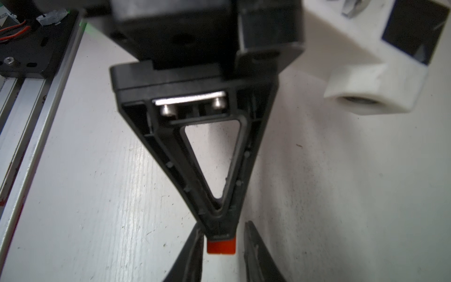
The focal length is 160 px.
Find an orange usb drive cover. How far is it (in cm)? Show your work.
Position in the image: (219, 247)
Edge pixels: (207, 245), (235, 245)
Apparent size = 235 - 207 = 28 px
Actual size ≈ 1.6 cm
Distance from the camera = focal length × actual size / apparent size = 160 × 1.6 / 28 = 9.1 cm
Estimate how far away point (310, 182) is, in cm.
18.3
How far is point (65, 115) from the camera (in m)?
0.183
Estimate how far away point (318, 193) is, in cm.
18.0
